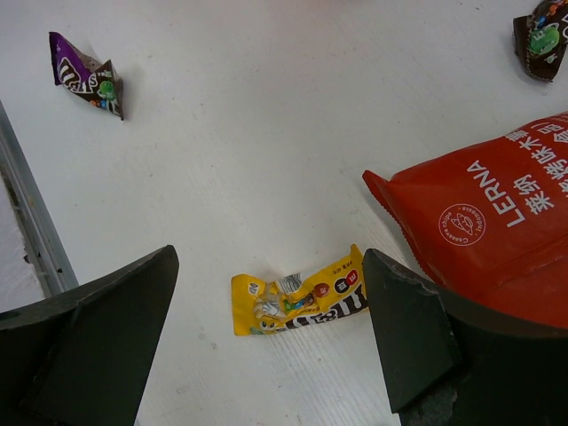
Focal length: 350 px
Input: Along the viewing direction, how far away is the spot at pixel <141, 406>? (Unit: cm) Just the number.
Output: 33.7
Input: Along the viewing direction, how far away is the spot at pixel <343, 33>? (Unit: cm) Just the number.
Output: 34.5
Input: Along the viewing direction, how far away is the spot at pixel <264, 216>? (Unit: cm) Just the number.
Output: 33.6
